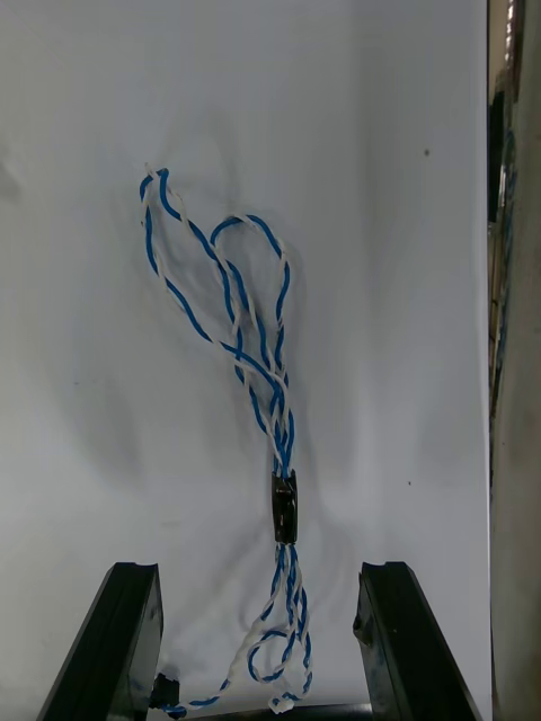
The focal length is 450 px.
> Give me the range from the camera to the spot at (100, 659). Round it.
The spot at (100, 659) sits 8 cm from the camera.
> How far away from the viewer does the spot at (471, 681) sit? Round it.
From the lens, the spot at (471, 681) is about 14 cm away.
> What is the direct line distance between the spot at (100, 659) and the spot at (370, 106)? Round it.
The spot at (100, 659) and the spot at (370, 106) sit about 11 cm from each other.
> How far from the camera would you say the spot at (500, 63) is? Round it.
The distance from the camera to the spot at (500, 63) is 8 cm.
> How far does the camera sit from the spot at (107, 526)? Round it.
The spot at (107, 526) appears at a camera distance of 13 cm.
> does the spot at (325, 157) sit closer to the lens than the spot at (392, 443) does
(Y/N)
Y
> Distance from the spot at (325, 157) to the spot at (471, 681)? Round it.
The distance from the spot at (471, 681) to the spot at (325, 157) is 16 cm.
